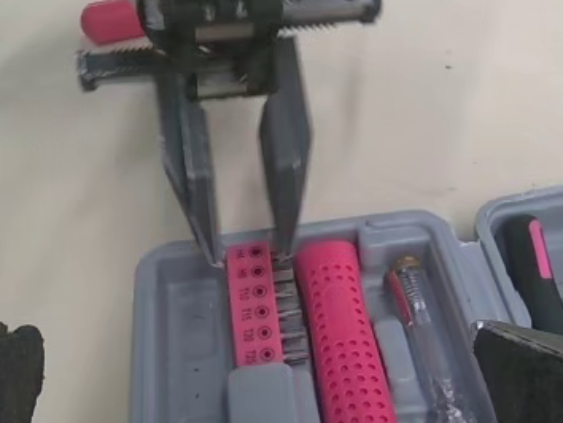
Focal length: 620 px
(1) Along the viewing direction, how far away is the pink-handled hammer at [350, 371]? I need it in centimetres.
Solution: 20.4 centimetres.
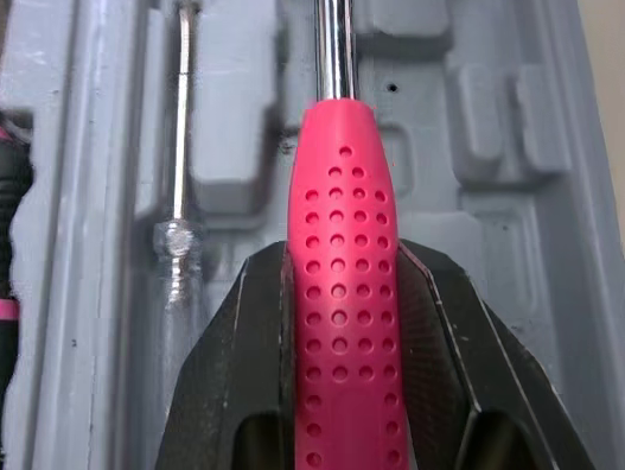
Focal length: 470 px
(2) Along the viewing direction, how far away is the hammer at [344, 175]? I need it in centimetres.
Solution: 8.9 centimetres.
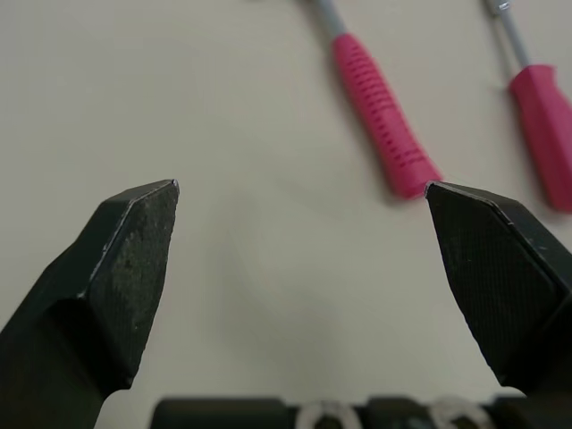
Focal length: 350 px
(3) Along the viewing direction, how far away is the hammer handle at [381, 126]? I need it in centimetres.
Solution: 18.5 centimetres.
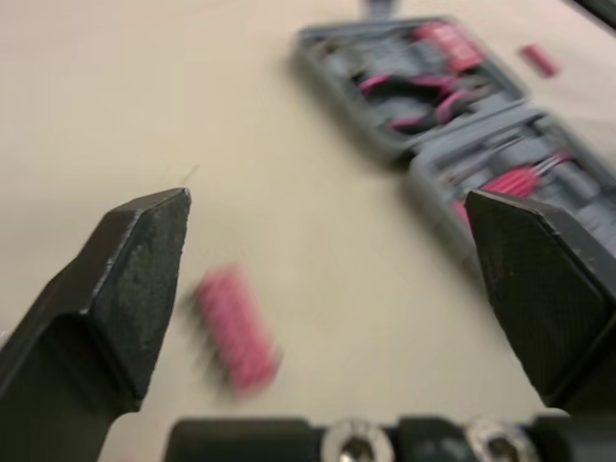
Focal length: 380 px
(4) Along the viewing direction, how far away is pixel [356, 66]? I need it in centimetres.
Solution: 29.2 centimetres.
